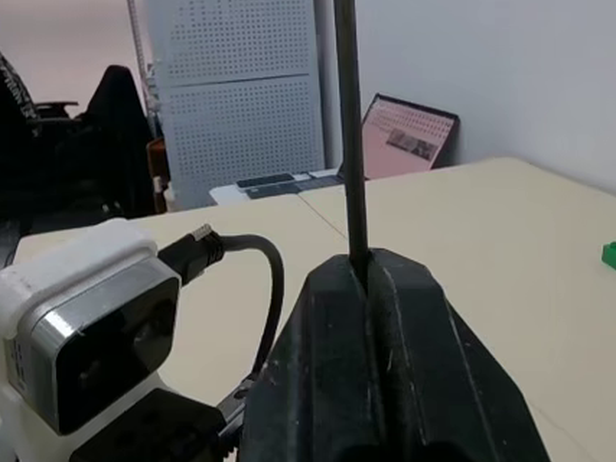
Q: How far away does the point at [100, 316] sit from the point where this was shot? No need to be exact.
A: roughly 13cm
Q: Please give distance of the point at [144, 267] from the point at [455, 334]. No need to be exact.
A: roughly 10cm
Q: Depth to the point at [144, 267], please. No need to be exact.
A: roughly 15cm
Q: The point at [5, 309] is how far from the camera? No need to be exact.
A: roughly 13cm
Q: Work out how far the point at [323, 181] is from the camera's viewpoint. No need to be exact.
A: roughly 129cm
Q: Is the point at [78, 325] or is the point at [511, 171] the farther one from the camera?
A: the point at [511, 171]
Q: What's the depth of the point at [455, 334] in this frame? No need to be exact.
A: roughly 7cm
